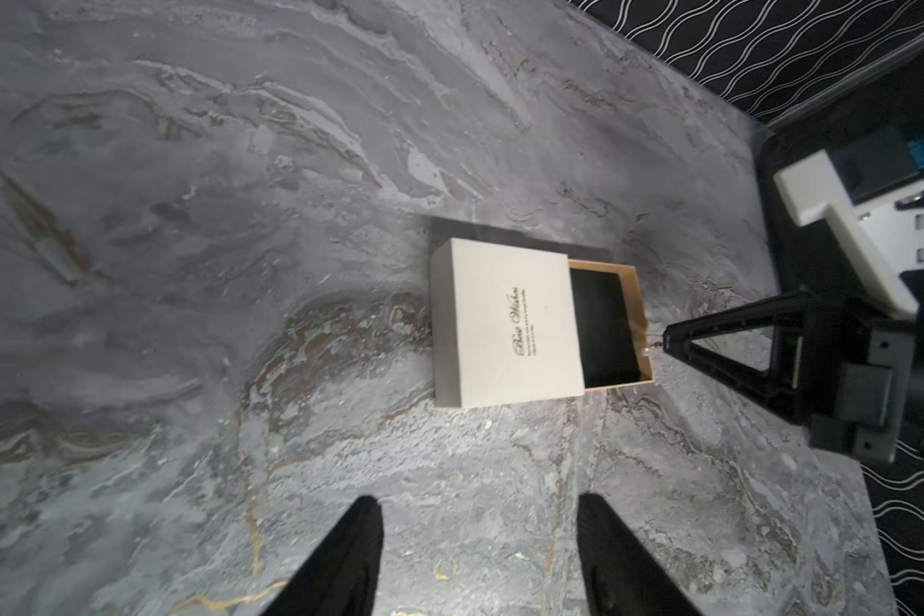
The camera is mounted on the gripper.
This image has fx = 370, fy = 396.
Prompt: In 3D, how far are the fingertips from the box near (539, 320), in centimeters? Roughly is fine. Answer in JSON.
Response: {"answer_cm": 15}

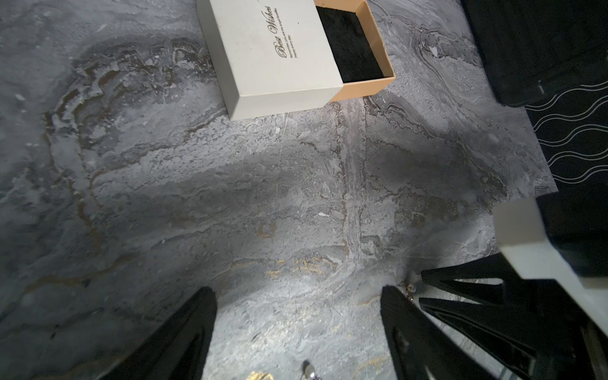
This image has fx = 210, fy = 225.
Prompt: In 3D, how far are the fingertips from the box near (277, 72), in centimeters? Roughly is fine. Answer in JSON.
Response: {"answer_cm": 14}

